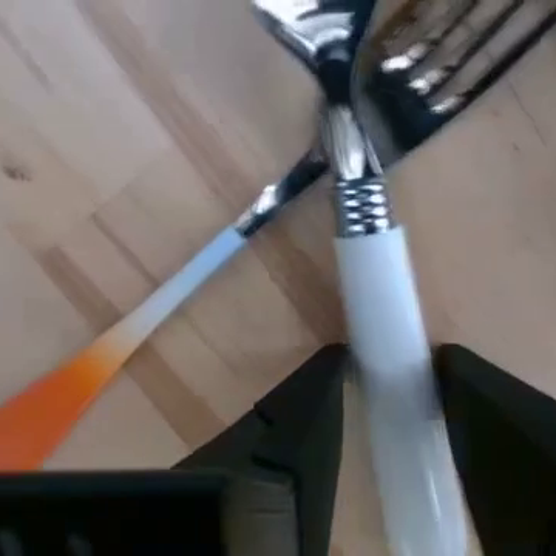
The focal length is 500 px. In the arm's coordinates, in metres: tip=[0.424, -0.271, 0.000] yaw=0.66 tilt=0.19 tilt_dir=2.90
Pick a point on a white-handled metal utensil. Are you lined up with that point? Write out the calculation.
White-handled metal utensil: at (374, 332)
Spot straight below the gripper: (400, 365)
Gap right in the image ≈ -0.005 m
Gap up in the image ≈ 0.010 m
Image right, in the arm's axes = (cos(yaw), sin(yaw)) = (cos(0.66), sin(0.66)) = (0.790, 0.613)
Image up, in the arm's axes = (-sin(yaw), cos(yaw)) = (-0.613, 0.790)
Move = gap right × image right + gap up × image up = -0.005 × (0.790, 0.613) + 0.010 × (-0.613, 0.790) = (-0.010, 0.005) m
Goal = tip + move = (0.424, -0.271) + (-0.010, 0.005) = (0.414, -0.266) m
Length of the move = √((-0.010)² + 0.005²) = 0.011 m
Lined up (within 0.02 m)? 0.011 < 0.02, so yes
